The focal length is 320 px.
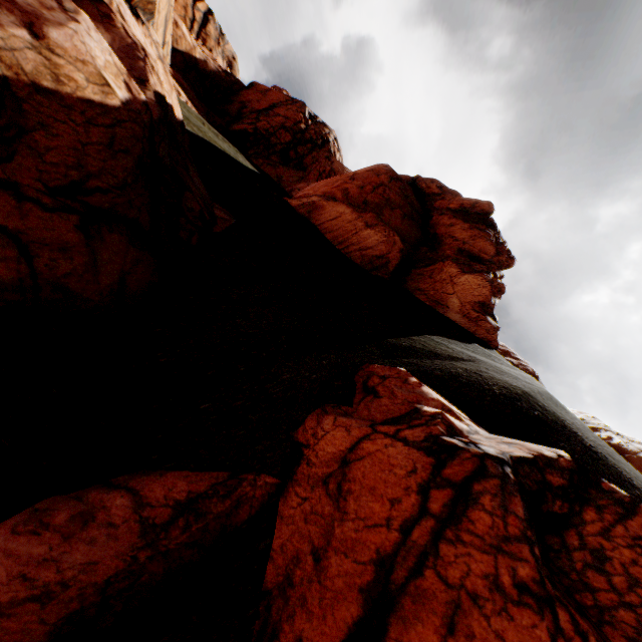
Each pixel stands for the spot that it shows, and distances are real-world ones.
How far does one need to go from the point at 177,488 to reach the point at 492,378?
6.68 m

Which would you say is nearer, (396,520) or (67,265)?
(396,520)

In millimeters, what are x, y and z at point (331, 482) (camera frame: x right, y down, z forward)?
(140, 2138, 4262)

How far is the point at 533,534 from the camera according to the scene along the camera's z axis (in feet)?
10.5

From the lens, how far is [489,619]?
276 centimetres

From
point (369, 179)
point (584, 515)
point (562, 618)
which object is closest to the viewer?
point (562, 618)

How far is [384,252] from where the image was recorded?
15.8 metres

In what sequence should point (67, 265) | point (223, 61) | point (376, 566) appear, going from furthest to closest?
point (223, 61) → point (67, 265) → point (376, 566)

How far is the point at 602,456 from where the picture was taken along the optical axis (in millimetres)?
6086

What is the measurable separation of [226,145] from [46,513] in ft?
75.5

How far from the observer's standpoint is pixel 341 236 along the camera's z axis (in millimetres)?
15977

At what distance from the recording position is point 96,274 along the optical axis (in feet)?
19.6

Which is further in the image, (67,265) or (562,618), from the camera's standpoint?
(67,265)

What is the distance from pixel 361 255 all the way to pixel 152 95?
33.8ft

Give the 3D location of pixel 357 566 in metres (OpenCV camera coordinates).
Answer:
(0.39, 2.62, 3.43)

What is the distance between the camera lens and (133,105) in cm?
710

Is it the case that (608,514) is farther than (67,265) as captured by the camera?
No

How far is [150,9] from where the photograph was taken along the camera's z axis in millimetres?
12484

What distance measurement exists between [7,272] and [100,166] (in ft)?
9.54

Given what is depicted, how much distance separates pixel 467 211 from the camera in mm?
17172

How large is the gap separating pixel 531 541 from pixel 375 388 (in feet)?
10.1

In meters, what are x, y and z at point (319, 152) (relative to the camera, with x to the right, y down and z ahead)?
(-0.16, -17.60, 33.62)

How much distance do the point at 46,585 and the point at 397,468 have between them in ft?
12.3
